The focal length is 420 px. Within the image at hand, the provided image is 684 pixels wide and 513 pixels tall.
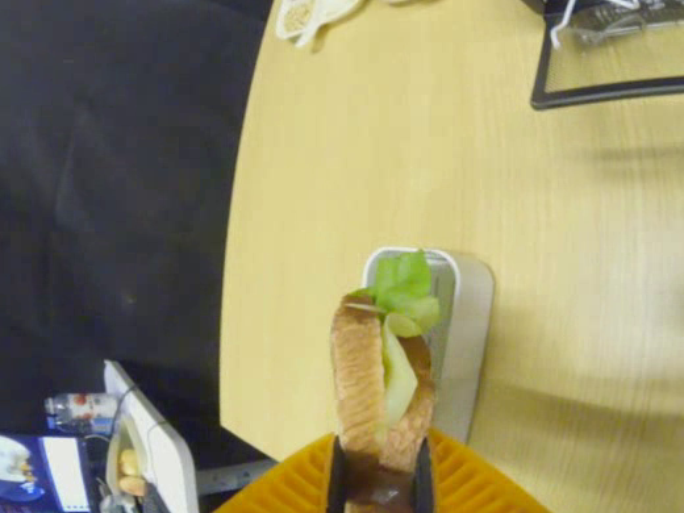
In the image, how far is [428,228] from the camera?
1.015ft

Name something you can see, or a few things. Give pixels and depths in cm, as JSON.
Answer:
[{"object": "light wooden table", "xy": [645, 316], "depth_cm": 18.6}, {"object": "sandwich", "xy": [383, 382], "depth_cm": 13.3}, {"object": "small dish", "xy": [316, 0], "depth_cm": 42.6}, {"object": "small white tray", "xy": [463, 330], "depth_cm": 23.9}]

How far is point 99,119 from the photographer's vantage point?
73.3 centimetres

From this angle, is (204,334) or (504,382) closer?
(504,382)

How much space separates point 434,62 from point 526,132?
0.398ft

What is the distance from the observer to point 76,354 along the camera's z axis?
2.759 ft

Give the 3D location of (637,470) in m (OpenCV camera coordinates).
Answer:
(0.164, 0.139, 0.165)

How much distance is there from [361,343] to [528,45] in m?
0.277

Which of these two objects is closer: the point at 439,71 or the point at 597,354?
the point at 597,354

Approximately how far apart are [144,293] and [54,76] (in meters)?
0.604

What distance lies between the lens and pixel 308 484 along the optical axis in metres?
0.103

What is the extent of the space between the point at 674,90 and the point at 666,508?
248 mm

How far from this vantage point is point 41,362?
782 millimetres

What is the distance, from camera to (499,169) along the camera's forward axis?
27.1cm

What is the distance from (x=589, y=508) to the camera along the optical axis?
177 millimetres

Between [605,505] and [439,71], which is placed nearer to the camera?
[605,505]

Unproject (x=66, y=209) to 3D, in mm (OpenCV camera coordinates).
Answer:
(-594, -118, 762)

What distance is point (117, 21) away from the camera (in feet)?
2.113
